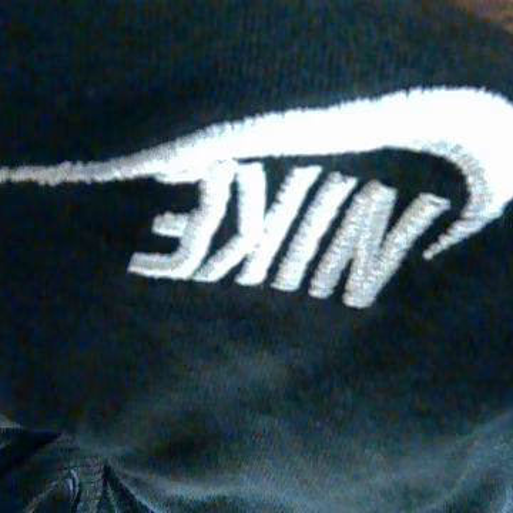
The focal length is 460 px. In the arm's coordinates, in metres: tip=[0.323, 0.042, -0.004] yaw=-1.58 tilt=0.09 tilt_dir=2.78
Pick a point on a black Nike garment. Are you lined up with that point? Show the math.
Black Nike garment: at (278, 355)
Going straight down, the gripper lands at: (305, 421)
Error right in the image ≈ -0.004 m
Error up in the image ≈ 0.026 m
Image right, in the arm's axes = (cos(yaw), sin(yaw)) = (cos(-1.58), sin(-1.58)) = (-0.009, -1.000)
Image up, in the arm's axes = (-sin(yaw), cos(yaw)) = (1.000, -0.009)
Move = error right × image right + error up × image up = -0.004 × (-0.009, -1.000) + 0.026 × (1.000, -0.009) = (0.026, 0.004) m
Target = tip + move = (0.323, 0.042) + (0.026, 0.004) = (0.349, 0.046) m
Distance to move = √(0.026² + 0.004²) = 0.026 m
Lined up (within 0.02 m)? 0.026 ≥ 0.02, so no
